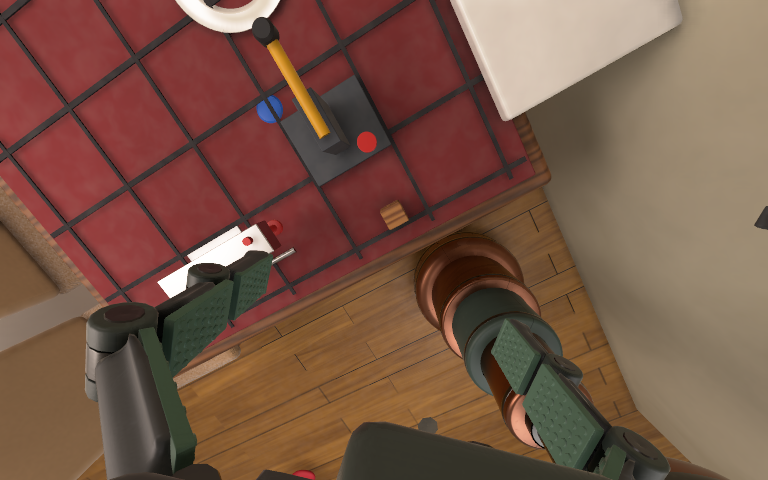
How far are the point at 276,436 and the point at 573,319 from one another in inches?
75.88

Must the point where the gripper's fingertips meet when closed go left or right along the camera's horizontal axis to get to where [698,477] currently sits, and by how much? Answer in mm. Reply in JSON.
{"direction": "right", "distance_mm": 406}

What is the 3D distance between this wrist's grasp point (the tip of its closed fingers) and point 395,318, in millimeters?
1492

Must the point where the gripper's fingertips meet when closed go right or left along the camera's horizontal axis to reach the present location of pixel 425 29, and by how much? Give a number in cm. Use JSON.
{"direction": "right", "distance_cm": 8.5}

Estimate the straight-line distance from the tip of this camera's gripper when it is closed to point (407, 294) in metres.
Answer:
1.429

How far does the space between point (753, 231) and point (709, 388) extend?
0.745m

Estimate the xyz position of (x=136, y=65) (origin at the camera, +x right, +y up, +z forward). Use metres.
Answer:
(-0.540, 0.381, 0.624)

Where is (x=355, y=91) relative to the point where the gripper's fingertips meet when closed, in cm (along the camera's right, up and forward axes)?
(-6.1, 35.2, 43.8)

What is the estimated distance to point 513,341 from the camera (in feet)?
0.507

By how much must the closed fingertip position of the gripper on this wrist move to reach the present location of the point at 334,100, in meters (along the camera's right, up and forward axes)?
(-0.107, 0.336, 0.443)

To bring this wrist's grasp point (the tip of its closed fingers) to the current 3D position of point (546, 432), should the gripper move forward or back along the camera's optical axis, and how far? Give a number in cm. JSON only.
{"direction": "back", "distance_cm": 5.2}

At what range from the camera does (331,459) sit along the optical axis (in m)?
1.859

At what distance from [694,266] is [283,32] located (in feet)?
3.942

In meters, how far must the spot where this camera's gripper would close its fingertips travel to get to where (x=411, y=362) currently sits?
1.654

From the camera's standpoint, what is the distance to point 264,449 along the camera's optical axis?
1.853m

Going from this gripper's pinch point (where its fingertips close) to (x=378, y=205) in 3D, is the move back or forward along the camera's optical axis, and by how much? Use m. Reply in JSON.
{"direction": "forward", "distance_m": 0.517}

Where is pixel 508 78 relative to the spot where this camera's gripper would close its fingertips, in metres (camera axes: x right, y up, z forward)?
(0.245, 0.357, 0.398)

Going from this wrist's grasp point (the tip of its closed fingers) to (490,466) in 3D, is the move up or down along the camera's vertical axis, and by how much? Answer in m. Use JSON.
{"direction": "up", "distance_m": 0.016}

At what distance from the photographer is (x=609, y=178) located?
934 mm

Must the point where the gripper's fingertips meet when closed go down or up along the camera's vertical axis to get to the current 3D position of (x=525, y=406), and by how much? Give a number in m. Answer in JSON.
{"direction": "down", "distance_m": 0.039}
